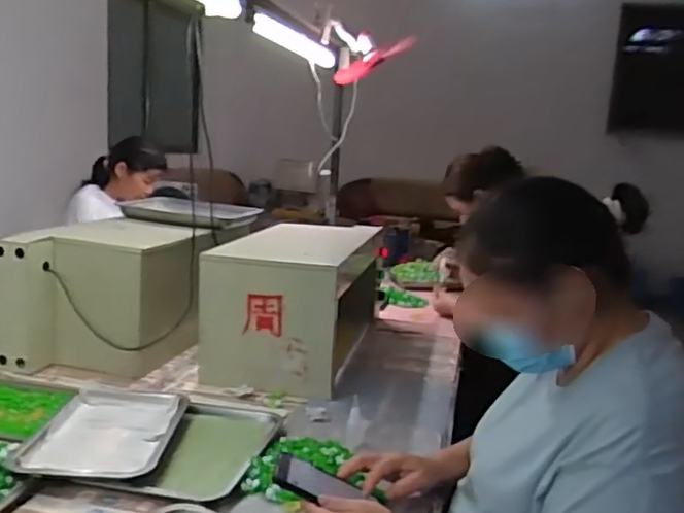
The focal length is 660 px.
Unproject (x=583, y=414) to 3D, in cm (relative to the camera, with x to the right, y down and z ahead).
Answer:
(25.3, 16.6, 68.9)

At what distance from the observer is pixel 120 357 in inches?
52.12

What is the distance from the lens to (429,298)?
1.84m

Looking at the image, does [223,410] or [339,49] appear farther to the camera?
[339,49]

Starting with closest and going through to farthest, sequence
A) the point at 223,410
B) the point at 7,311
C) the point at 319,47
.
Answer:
1. the point at 223,410
2. the point at 7,311
3. the point at 319,47

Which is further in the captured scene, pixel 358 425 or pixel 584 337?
pixel 358 425

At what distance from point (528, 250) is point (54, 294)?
100.2 cm

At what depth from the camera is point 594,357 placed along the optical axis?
72.8cm

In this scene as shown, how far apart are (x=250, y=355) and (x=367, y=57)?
113.2cm

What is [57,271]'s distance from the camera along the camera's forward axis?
1.34 m

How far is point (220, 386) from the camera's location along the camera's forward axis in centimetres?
131.5

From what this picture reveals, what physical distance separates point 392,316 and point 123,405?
0.79 meters

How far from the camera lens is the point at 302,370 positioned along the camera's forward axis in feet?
4.14

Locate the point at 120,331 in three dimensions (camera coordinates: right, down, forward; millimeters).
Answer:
(-445, 150, 1318)

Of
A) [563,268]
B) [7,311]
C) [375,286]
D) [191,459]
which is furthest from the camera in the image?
[375,286]

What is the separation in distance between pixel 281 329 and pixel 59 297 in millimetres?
479

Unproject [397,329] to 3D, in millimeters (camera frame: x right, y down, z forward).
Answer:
(138, 182, 1644)

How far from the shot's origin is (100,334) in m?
1.33

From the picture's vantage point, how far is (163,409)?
1.17m

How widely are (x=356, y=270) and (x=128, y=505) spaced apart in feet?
2.44

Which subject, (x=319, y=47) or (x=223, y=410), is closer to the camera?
(x=223, y=410)

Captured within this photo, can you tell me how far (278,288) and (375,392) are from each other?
0.28 m

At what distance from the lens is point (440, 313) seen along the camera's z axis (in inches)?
68.92
